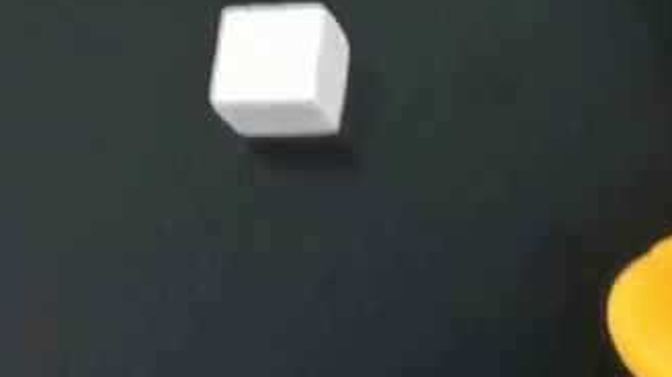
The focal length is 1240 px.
Question: Does the white cube at (x=283, y=54) fit in 8 cm of space side to side? True or false?
Answer: true

Question: How far does the camera sit from the white cube at (x=283, y=54), in cm? Digits only.
Answer: 39.1

